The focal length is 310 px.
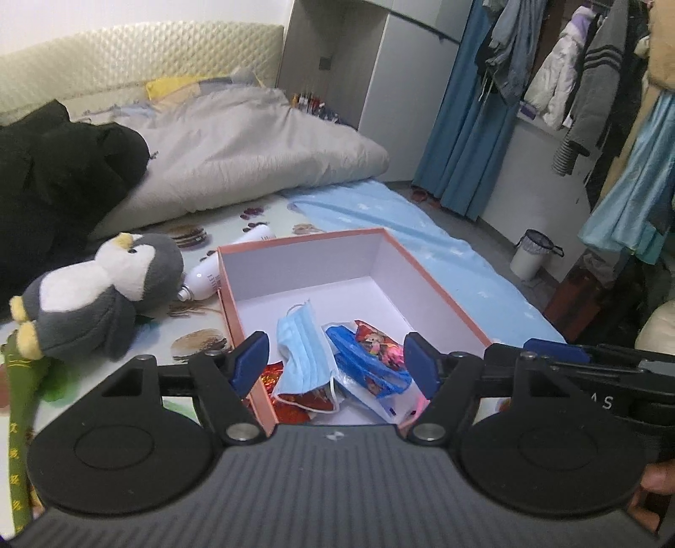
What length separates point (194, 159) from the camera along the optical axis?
671 mm

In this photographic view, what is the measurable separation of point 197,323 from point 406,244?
0.52m

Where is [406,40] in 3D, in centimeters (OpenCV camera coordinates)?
(43.0, -140.8, 157.2)

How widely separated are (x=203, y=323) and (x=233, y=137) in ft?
1.92

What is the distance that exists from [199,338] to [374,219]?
54.5 cm

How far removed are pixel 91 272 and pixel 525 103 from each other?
1798 mm

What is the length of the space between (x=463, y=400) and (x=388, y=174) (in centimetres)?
241.0

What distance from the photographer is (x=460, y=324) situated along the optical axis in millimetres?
442

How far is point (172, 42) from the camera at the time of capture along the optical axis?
4.101 feet

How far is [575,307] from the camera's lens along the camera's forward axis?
4.177 feet

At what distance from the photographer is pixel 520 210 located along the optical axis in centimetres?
200.6

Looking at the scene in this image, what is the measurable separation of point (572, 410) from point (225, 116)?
1203 millimetres

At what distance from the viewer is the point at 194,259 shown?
590mm

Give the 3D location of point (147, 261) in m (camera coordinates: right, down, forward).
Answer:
(-0.289, -0.005, 0.418)

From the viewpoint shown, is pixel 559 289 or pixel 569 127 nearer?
pixel 569 127

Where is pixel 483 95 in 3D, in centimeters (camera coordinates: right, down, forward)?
(89.7, -104.8, 158.6)

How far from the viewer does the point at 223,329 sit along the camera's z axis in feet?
1.58

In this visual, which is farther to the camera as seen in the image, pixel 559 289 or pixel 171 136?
pixel 559 289

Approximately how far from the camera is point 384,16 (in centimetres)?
141.4

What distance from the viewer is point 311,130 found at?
43.73 inches

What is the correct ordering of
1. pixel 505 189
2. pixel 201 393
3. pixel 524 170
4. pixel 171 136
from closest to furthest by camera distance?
pixel 201 393
pixel 171 136
pixel 524 170
pixel 505 189

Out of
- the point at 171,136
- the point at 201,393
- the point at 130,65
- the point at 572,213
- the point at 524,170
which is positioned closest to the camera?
the point at 201,393

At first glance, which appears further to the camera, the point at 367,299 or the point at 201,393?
the point at 367,299
